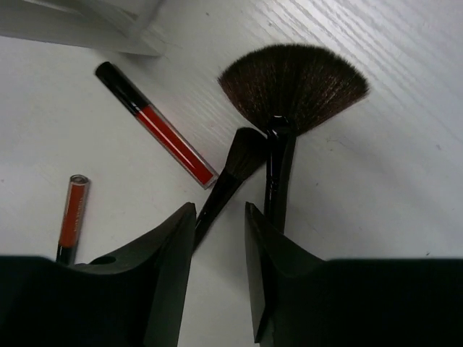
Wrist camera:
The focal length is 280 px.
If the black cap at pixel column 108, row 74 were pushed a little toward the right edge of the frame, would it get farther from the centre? No.
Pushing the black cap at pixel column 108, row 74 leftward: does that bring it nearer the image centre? No.
